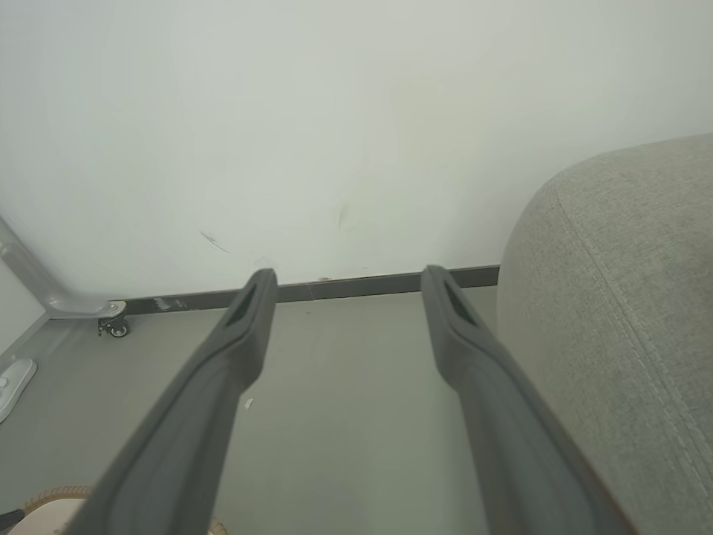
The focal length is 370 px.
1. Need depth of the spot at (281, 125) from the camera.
Roughly 21.0 inches
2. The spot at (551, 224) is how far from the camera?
Roughly 11.9 inches
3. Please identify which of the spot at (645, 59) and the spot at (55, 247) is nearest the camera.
The spot at (645, 59)
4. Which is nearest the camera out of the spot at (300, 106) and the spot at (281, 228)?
The spot at (300, 106)
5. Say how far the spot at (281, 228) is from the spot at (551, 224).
Roughly 18.0 inches
